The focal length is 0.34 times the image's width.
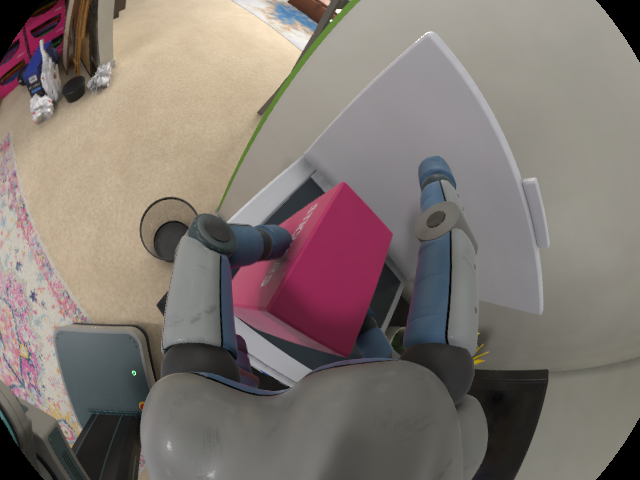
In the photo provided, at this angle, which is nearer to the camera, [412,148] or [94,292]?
[412,148]

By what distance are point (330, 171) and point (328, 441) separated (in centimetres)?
36.3

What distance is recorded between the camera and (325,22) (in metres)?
0.721

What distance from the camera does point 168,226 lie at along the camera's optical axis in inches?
37.20

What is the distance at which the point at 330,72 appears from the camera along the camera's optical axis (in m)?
0.319

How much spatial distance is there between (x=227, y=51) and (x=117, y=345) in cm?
225.4

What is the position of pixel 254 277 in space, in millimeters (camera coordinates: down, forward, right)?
(28, 157, -49)

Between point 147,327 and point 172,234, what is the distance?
49.0 centimetres

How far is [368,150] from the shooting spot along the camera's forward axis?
0.813ft

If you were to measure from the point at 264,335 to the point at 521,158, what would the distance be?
19.32 inches

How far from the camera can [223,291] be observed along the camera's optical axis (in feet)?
0.206

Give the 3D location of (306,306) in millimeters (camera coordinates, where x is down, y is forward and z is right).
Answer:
(34, 108, -7)

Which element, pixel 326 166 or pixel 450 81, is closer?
pixel 450 81

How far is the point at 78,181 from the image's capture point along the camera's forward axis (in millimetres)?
646

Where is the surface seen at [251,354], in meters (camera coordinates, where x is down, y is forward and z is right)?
(0.158, 0.266, -0.094)

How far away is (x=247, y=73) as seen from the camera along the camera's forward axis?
1.417m

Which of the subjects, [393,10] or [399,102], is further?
[393,10]

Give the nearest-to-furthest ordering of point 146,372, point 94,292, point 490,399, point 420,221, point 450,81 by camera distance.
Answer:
point 420,221 → point 450,81 → point 490,399 → point 146,372 → point 94,292

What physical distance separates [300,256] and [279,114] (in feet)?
1.486

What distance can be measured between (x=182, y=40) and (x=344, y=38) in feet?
6.854

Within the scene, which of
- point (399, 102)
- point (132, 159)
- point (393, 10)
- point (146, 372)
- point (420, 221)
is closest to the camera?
point (420, 221)

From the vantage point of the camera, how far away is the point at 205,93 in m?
1.181

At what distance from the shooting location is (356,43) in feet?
0.840
